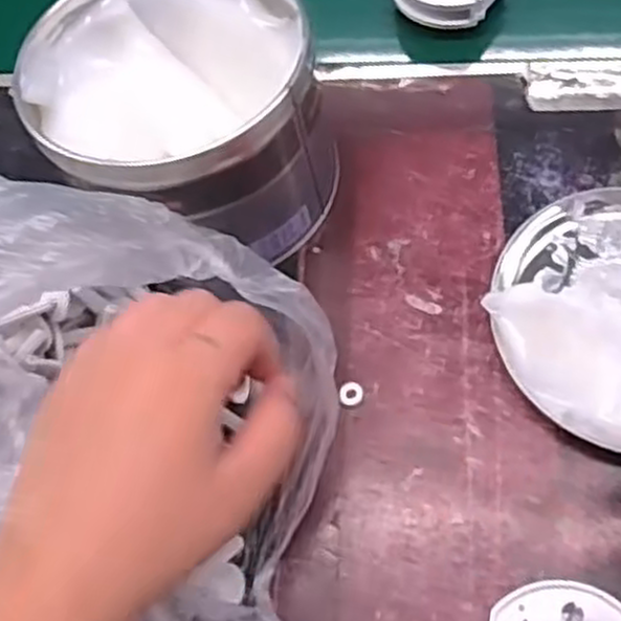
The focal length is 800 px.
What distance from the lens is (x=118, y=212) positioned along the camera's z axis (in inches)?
12.21

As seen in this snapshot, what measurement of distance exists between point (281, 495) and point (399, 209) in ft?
0.493

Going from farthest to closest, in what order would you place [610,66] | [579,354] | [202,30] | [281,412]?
1. [610,66]
2. [202,30]
3. [579,354]
4. [281,412]

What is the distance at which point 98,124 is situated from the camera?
382 mm

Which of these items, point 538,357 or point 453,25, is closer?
point 538,357

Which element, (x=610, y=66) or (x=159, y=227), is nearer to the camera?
(x=159, y=227)

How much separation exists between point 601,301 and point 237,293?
0.159 metres

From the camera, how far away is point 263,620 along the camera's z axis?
0.320 m

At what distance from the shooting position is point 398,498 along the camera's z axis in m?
0.349

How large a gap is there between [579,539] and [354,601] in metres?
0.093

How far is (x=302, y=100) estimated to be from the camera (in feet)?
1.134

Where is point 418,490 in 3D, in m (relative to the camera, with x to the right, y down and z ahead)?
(0.046, 0.074, 0.349)

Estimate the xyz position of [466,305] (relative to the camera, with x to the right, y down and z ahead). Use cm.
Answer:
(7.5, -0.3, 38.2)

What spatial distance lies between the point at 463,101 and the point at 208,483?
25.7cm

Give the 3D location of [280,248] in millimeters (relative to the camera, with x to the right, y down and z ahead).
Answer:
(-14, -31, 398)

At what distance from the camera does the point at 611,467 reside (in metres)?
0.340

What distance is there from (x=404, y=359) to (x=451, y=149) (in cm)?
12.2

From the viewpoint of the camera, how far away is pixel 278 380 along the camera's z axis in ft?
1.043

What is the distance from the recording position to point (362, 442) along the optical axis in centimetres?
36.2

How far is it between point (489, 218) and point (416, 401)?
103 millimetres

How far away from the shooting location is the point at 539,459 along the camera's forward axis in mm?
346

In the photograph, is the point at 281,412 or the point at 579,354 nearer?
the point at 281,412

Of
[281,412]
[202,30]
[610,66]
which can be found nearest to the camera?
[281,412]
